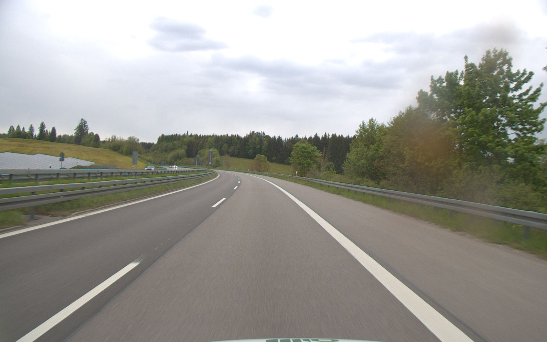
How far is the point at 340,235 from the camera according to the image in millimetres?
11003

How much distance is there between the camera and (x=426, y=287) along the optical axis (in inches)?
241

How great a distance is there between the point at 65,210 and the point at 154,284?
10.7m

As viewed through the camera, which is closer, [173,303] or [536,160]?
[173,303]

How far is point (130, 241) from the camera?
9789 mm

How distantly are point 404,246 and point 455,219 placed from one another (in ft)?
16.5

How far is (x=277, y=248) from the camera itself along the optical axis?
9.11m

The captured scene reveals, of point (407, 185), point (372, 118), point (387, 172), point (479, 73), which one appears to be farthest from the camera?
point (372, 118)

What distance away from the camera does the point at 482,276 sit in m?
6.83

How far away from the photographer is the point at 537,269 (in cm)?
740

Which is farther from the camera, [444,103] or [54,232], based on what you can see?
[444,103]

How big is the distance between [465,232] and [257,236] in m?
5.51

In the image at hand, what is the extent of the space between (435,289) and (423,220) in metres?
9.24

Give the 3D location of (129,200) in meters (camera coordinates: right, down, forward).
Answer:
(-7.02, 1.47, 21.72)

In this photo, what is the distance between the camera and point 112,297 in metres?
5.49

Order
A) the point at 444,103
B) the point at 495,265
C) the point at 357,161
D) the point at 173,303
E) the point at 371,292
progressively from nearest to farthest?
1. the point at 173,303
2. the point at 371,292
3. the point at 495,265
4. the point at 444,103
5. the point at 357,161

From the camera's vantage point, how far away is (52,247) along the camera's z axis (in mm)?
8987

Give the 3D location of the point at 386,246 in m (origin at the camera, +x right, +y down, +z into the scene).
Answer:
(2.23, 1.53, 9.46)

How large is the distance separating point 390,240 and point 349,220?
13.5 feet

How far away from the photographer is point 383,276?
6.76m

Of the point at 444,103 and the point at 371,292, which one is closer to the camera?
the point at 371,292

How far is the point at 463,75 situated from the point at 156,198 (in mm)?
23420

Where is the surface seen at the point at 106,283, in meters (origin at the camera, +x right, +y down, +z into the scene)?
(-2.31, 1.48, 6.18)
